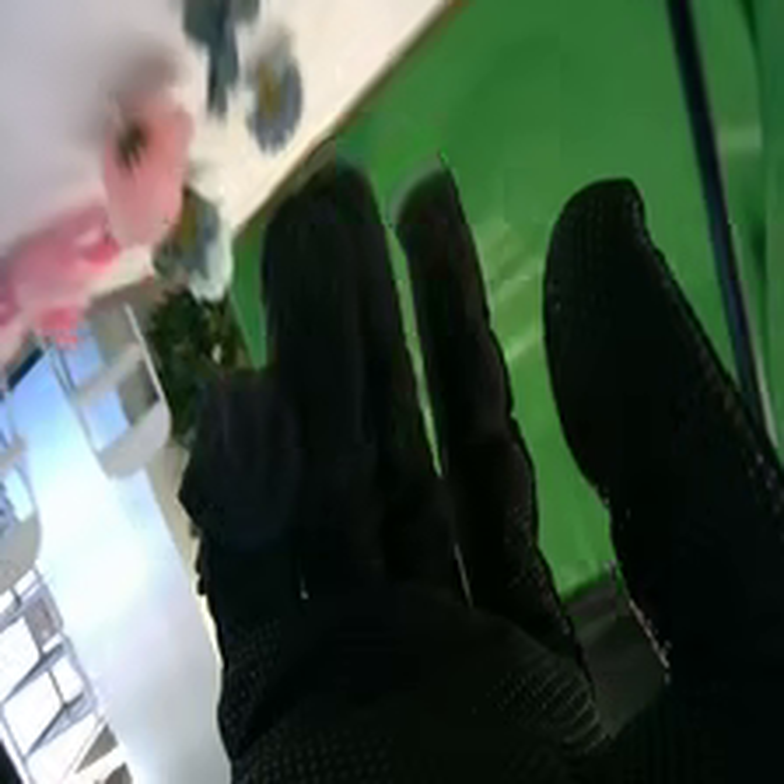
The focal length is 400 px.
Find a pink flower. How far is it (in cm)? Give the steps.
Location: (145, 159)
Endpoints: (102, 165), (182, 174)
Span in pixels = √((182 - 102)² + (174 - 165)²) = 81 px
Real span ≈ 3.5 cm
Distance = focal length × real span / span in pixels = 400 × 3.5 / 81 = 17.3 cm
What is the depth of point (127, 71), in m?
0.164
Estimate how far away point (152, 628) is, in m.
2.819
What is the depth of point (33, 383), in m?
2.616
